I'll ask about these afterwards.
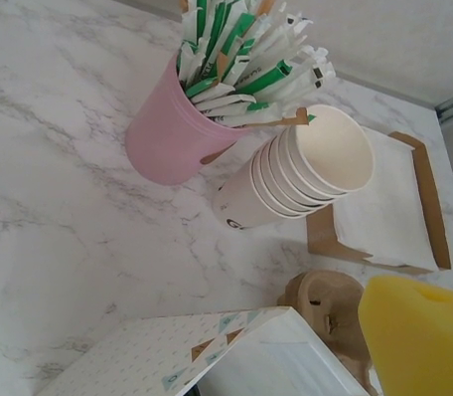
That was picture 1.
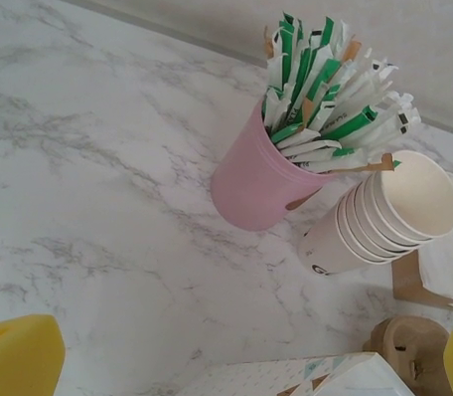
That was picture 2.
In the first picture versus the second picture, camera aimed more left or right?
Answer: right
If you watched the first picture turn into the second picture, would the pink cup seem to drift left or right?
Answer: right
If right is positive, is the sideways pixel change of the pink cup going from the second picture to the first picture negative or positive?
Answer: negative
